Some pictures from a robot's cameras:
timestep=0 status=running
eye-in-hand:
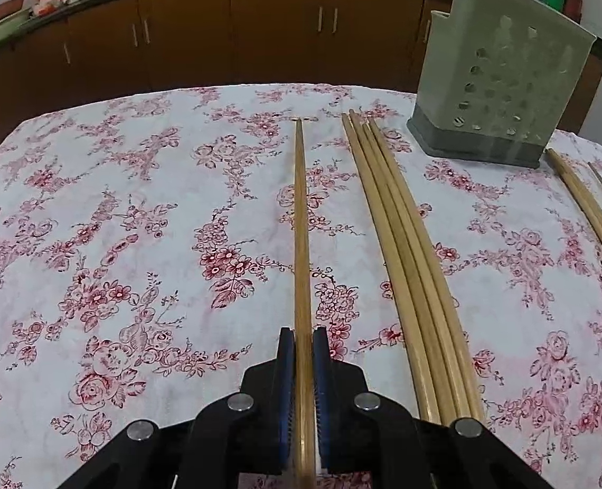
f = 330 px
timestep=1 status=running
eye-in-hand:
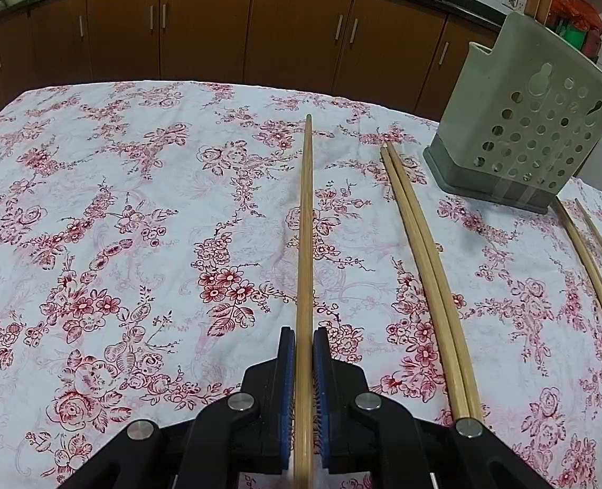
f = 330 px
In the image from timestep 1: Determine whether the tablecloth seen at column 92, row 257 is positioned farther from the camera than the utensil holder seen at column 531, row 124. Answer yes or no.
No.
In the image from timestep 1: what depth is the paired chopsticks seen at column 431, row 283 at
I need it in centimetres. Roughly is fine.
16 cm.
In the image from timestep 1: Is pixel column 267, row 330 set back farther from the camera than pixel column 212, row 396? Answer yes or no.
Yes.
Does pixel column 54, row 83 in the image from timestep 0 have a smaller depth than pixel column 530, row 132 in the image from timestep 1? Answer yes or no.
No.
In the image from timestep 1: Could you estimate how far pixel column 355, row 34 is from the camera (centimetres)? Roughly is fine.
109 cm.
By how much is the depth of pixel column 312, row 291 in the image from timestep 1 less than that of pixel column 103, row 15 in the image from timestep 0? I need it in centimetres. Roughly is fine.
78 cm.
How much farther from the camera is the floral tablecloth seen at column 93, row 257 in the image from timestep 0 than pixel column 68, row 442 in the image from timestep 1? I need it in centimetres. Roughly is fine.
7 cm.
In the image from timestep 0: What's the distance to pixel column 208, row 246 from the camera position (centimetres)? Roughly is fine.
16 cm.
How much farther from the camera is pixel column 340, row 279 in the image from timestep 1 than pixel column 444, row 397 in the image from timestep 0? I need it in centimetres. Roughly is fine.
5 cm.
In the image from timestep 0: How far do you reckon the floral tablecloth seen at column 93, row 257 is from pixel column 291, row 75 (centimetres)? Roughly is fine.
132 cm.
